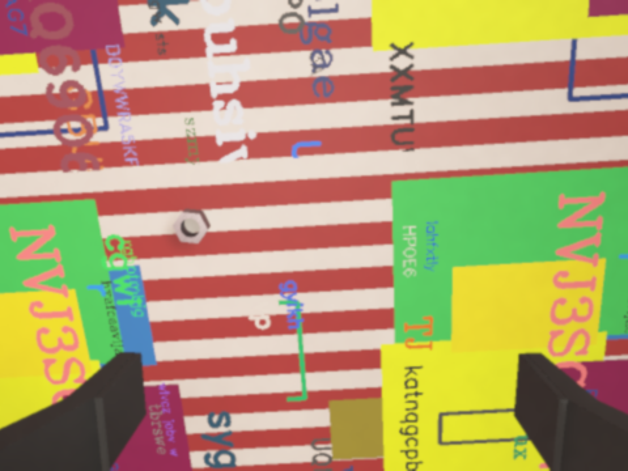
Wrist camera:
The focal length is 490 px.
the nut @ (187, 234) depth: 260 millimetres
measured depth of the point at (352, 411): 297 millimetres
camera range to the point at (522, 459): 306 millimetres
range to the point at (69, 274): 273 millimetres
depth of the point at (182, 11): 235 millimetres
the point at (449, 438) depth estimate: 302 millimetres
